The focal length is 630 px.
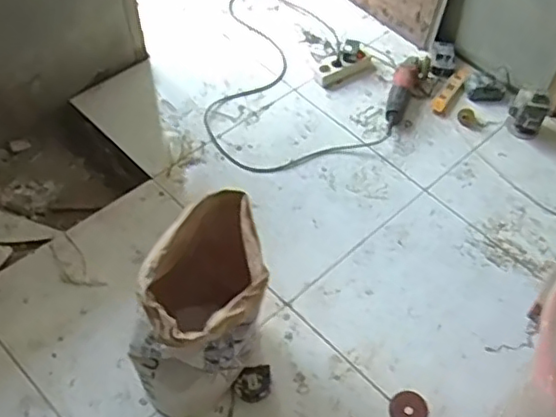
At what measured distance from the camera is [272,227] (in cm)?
158.2

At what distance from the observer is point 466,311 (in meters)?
1.449

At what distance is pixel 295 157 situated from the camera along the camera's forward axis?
1746 millimetres

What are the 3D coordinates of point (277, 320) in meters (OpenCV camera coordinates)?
(0.001, 0.254, 1.423)

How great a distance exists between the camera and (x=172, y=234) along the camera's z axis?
1.046 m

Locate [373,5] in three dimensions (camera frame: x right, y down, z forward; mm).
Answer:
(332, -696, 2175)

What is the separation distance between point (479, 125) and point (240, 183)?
735 mm

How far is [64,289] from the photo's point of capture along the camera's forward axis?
1.475 meters

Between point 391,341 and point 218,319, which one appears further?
point 391,341

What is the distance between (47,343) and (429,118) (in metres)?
1.203

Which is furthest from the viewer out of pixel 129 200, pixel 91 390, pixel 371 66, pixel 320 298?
pixel 371 66

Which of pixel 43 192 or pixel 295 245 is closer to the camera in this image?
pixel 295 245

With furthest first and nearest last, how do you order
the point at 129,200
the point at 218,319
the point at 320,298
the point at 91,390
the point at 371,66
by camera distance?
1. the point at 371,66
2. the point at 129,200
3. the point at 320,298
4. the point at 91,390
5. the point at 218,319

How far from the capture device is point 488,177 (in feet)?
5.581

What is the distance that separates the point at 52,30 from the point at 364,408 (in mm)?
1254

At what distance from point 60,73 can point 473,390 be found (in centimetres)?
136.6

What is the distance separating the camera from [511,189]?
5.477 feet

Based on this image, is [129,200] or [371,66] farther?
[371,66]

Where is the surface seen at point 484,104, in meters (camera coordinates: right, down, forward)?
(0.634, -0.319, 1.891)

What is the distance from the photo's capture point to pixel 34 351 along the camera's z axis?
54.76 inches

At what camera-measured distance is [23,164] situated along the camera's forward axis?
1.846m

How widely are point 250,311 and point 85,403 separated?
0.484 meters

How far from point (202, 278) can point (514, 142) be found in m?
1.029
